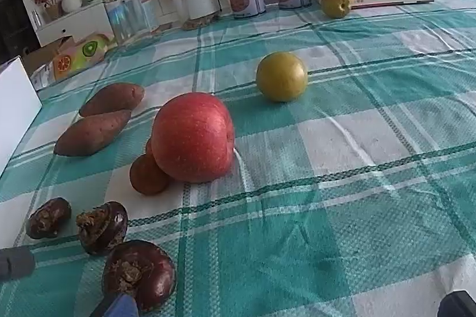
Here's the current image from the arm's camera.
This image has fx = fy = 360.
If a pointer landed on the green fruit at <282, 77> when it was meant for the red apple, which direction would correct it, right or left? left
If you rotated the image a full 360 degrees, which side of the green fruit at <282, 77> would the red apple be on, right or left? left
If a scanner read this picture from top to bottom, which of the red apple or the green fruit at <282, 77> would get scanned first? the green fruit
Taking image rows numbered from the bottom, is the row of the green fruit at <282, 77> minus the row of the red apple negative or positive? positive
